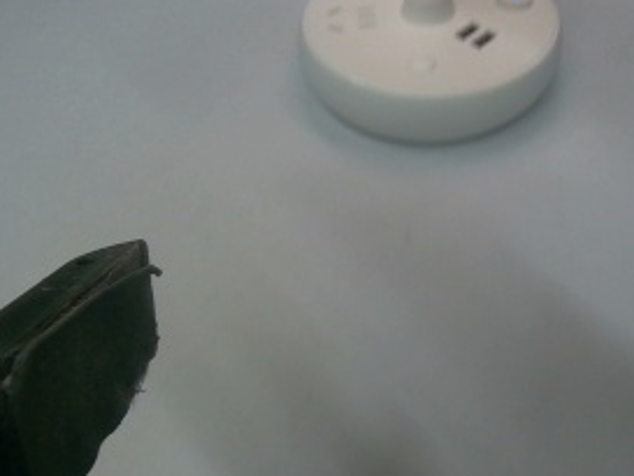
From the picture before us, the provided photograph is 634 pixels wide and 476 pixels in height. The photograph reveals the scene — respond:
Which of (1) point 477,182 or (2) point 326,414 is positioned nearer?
(2) point 326,414

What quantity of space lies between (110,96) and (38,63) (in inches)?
2.26

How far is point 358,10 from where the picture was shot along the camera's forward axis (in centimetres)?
22.8

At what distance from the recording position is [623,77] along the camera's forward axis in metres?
0.228

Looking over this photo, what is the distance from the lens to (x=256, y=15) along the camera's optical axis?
288 millimetres

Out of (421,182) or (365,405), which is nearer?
(365,405)

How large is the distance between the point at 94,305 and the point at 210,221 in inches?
5.27

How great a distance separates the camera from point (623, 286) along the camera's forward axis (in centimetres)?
16.9

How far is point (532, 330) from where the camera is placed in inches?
6.48

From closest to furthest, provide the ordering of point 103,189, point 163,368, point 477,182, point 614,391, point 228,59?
point 614,391 → point 163,368 → point 477,182 → point 103,189 → point 228,59

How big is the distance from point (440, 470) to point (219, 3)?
0.273 meters

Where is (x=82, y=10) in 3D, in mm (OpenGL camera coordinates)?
(-140, 137, -309)

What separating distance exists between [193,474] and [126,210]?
0.111 m

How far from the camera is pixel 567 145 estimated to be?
20.9 centimetres

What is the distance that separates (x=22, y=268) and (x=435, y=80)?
178 millimetres

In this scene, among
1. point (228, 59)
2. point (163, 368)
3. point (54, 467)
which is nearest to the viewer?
point (54, 467)

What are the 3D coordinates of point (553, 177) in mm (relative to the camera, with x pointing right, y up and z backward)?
(97, 25, -200)

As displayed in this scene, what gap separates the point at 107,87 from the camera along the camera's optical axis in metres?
0.263

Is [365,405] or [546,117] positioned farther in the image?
[546,117]

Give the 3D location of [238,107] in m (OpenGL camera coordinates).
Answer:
(-0.037, 0.063, -0.244)

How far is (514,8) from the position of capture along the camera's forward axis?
0.216 m

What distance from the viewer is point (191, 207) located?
0.693 ft

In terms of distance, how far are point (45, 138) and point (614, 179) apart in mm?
254
